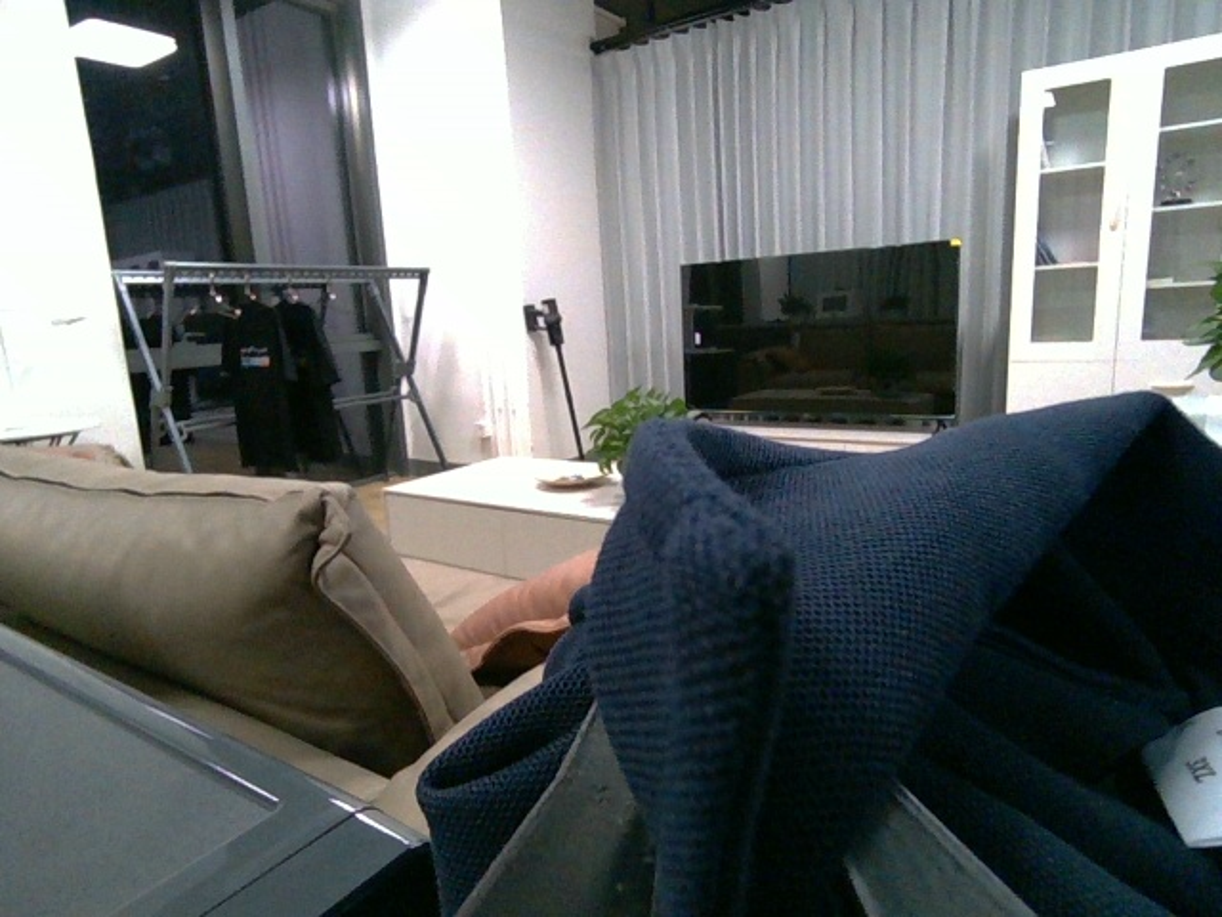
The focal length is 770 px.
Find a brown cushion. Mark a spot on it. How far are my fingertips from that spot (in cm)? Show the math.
Where the fingertips would meet: at (688, 608), depth ≈ 10.2 cm
Brown cushion: at (256, 591), depth ≈ 57.7 cm
Forward = object depth - fingertip depth = 57.7 - 10.2 = 47.5 cm
Right of the fingertips ≈ -27.9 cm
Down from the fingertips ≈ 7.4 cm
Straight-line distance = √(forward² + right² + down²) = √(47.5² + (-27.9)² + 7.4²) = 55.6 cm
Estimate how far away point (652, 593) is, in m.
0.068
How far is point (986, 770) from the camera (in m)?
0.104
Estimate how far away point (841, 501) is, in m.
0.089
